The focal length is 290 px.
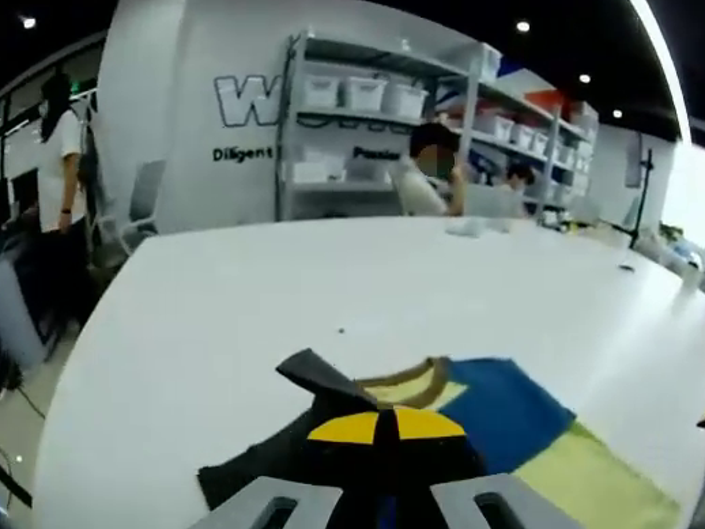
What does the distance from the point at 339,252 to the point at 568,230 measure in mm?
1276

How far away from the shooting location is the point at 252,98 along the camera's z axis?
2.028m

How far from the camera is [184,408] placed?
26.6 centimetres

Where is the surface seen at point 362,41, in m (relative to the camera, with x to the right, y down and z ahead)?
(0.023, -1.598, 1.616)

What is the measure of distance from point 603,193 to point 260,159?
203.74 inches

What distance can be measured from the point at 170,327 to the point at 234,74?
233.2cm

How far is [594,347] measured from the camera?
38.6cm

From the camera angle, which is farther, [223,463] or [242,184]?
[242,184]

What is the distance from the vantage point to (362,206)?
2.612 m

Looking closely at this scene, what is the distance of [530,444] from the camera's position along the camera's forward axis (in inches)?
9.03

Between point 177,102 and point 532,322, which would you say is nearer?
point 532,322

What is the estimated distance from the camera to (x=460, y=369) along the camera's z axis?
352 mm

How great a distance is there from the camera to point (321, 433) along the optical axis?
0.088m

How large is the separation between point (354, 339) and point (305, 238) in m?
0.453

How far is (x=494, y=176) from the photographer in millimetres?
3160

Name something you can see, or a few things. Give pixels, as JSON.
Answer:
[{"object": "grey sleeve", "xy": [336, 395]}]

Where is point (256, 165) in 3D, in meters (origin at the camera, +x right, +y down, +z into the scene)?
(-0.832, -0.848, 2.284)

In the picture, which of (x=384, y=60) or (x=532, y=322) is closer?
(x=532, y=322)
